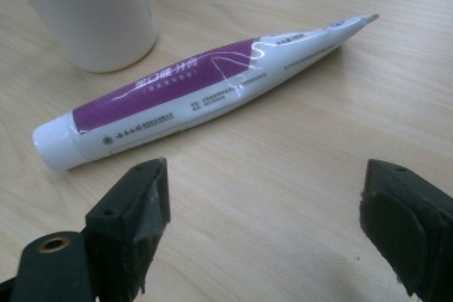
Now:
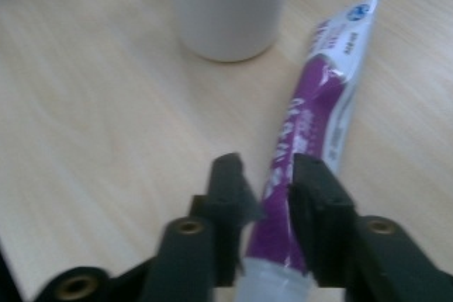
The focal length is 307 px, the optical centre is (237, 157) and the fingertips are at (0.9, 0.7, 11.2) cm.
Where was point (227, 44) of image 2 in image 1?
[105, 51]
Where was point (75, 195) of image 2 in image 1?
out of view
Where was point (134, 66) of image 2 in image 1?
[37, 97]
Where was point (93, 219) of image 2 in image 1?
[7, 222]
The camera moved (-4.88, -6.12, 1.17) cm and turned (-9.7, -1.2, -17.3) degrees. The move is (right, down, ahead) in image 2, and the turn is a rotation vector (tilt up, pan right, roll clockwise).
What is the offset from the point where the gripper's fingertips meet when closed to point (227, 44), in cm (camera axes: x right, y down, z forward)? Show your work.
Match in image 1: (105, 51)
Lens distortion: small
With the camera's turn undone = (105, 51) rotated by (9.7, 1.2, 17.3) degrees = (150, -47)
Parallax in y = -47 - 44 = -91 px
Pixels from centre = -47 - 157 = -204 px
Depth = (focal length · move down - pixels from centre · move ahead) / parallax = (307 · (-6.12) - (-204) · 1.17) / (-91) = (-1878.84 - (-238.68)) / (-91) = -1640.16 / (-91) = 18.0 cm
Right of the camera = (x - centre x) · depth / focal length = (227 - 237) · 18.0 / 307 = -0.6 cm
Down from the camera = (y - centre y) · depth / focal length = (44 - 157) · 18.0 / 307 = -6.6 cm
Offset = (right, down, depth) - fingertips = (-0.6, -6.6, 18.0) - (0.9, 0.7, 11.2) = (-1.5, -7.3, 6.8) cm
Would closing now pinch that exact spot? no
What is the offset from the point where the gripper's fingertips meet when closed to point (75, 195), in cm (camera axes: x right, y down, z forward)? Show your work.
Match in image 1: out of view, so can't triangulate
Depth ≈ 15.9 cm
Right of the camera = (x - centre x) · depth / focal length = (75 - 237) · 15.9 / 307 = -8.4 cm
Down from the camera = (y - centre y) · depth / focal length = (195 - 157) · 15.9 / 307 = 2.0 cm
Offset = (right, down, depth) - fingertips = (-8.4, 2.0, 15.9) - (0.9, 0.7, 11.2) = (-9.3, 1.3, 4.7) cm
Would closing now pinch that exact spot? no
